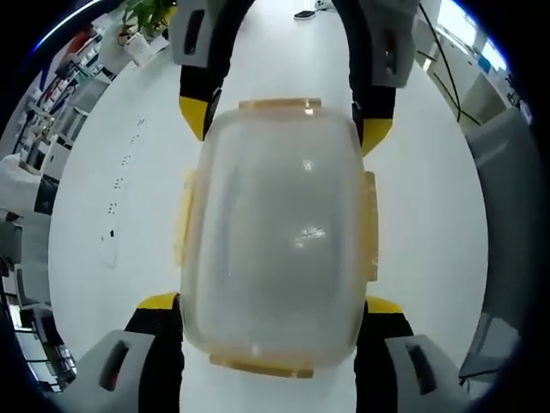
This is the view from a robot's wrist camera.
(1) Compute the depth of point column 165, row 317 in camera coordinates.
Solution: Around 6.6 cm.
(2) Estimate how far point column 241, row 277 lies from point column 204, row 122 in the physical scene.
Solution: 11.7 cm or so.
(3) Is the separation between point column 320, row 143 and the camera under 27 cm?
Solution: Yep
